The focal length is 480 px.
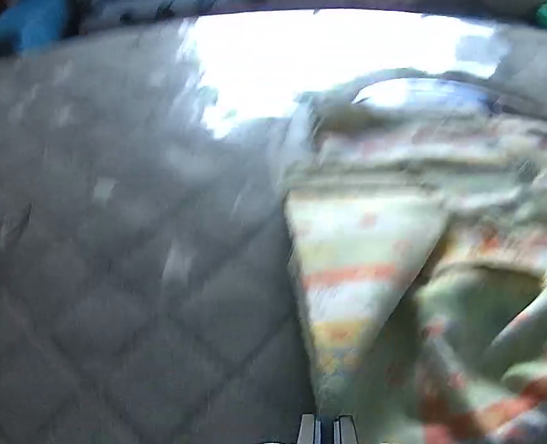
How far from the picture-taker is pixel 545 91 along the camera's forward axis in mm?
459

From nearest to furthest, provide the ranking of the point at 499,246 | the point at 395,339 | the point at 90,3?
1. the point at 395,339
2. the point at 499,246
3. the point at 90,3

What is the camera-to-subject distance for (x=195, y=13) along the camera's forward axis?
1543mm

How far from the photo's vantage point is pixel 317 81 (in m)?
0.451

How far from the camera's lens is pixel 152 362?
0.751 ft

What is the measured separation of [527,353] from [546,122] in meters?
0.299

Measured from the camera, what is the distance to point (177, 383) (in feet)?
0.719

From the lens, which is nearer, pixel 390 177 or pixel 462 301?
pixel 462 301

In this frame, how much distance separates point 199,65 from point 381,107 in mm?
205

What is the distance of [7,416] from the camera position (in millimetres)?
207

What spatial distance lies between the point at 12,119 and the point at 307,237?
1.249ft

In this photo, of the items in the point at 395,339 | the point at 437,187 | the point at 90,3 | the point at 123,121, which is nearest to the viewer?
the point at 395,339

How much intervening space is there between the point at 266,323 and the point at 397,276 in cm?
7.3

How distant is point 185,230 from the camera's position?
299 millimetres

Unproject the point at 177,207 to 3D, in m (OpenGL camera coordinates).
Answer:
(-0.064, 0.011, -0.316)

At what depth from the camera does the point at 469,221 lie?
29.4 cm

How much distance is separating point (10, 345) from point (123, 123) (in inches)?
9.07

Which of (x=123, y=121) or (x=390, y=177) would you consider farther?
(x=123, y=121)

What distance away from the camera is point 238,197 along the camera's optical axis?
0.320 m

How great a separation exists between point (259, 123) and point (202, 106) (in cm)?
6.2

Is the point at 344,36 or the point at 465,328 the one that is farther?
the point at 344,36

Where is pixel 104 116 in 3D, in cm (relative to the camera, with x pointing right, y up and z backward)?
(-15.8, 10.3, -42.3)

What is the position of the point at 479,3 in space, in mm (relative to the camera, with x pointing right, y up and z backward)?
(840, 988, -1778)
